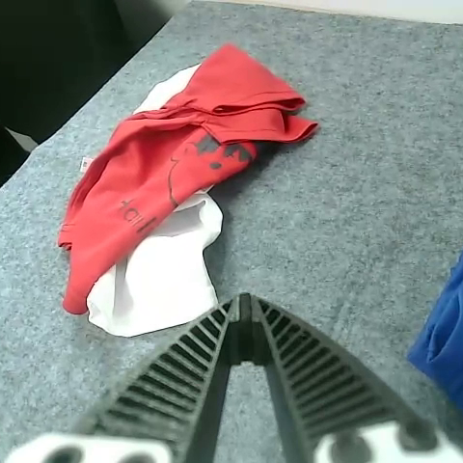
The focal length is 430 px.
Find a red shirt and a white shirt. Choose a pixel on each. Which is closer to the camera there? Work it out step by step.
Red shirt: at (177, 164), depth ≈ 36.5 cm
White shirt: at (164, 276), depth ≈ 32.1 cm
Compare the depths: 32.1 < 36.5
Closer: white shirt
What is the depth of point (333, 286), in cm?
31.8
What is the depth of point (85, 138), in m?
0.472
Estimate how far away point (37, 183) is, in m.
0.444
